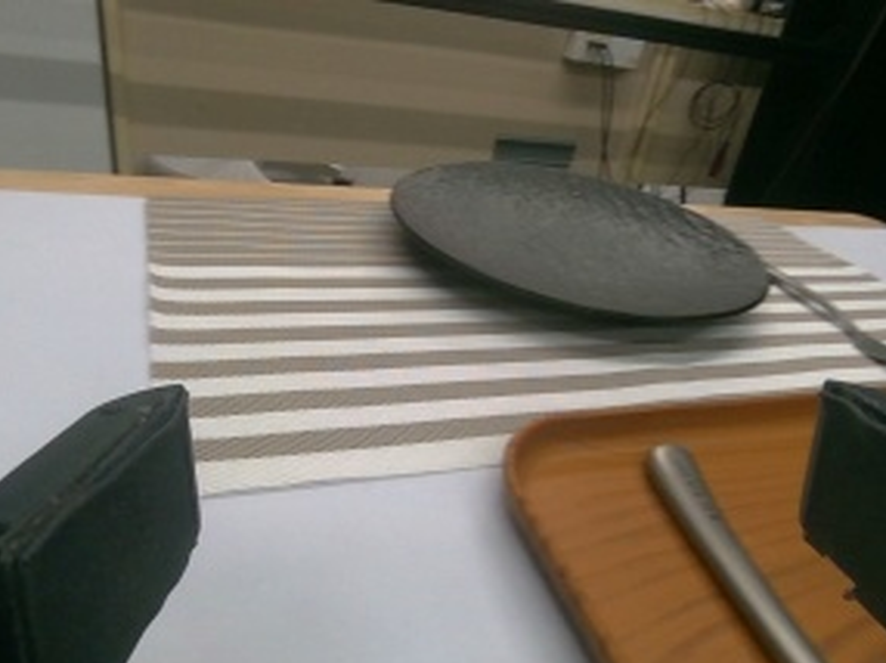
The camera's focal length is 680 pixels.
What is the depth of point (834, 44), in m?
1.28
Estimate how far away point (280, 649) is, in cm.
15.5
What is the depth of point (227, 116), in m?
1.33
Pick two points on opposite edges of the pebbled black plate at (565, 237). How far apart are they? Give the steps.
Actual size ≈ 20.1 cm
Opposite edges: (391, 195), (767, 289)
Size in pixels = √((767 - 391)² + (289 - 195)²) = 388 px
